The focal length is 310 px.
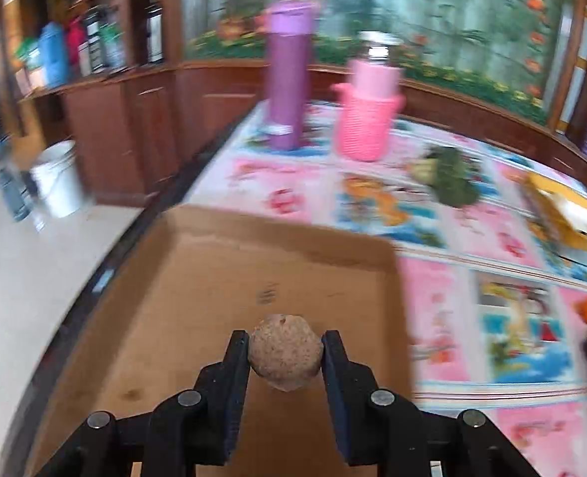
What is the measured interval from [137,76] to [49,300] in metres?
1.065

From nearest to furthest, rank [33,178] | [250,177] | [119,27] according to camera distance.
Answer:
[250,177]
[119,27]
[33,178]

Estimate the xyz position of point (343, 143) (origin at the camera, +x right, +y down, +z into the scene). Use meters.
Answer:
(0.073, -0.138, 0.428)

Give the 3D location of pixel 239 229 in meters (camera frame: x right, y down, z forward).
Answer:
(-0.047, -0.008, 0.265)

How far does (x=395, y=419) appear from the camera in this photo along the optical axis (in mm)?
65

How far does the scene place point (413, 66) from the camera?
1079 mm

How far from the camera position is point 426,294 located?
25.6cm

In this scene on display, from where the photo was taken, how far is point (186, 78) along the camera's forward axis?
46.31 inches

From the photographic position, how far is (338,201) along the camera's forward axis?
0.349m

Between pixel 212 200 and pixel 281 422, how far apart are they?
24.7 centimetres

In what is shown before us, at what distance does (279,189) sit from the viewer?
1.180ft

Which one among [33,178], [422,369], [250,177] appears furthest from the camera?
[33,178]

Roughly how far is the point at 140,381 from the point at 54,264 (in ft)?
4.863

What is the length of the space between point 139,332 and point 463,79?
1.453 m

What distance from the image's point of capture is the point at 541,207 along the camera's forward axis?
0.362 m

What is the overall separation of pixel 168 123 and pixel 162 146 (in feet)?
0.389

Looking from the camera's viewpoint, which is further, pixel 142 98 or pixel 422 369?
pixel 142 98

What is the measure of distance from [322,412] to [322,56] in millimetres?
1295

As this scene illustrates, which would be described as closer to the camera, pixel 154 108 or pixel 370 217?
pixel 370 217

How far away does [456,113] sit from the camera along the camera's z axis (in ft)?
3.618

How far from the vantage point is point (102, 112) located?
1.140 m

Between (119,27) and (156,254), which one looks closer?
(156,254)

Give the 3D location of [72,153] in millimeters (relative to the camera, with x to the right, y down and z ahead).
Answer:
(-1223, -497, 1339)
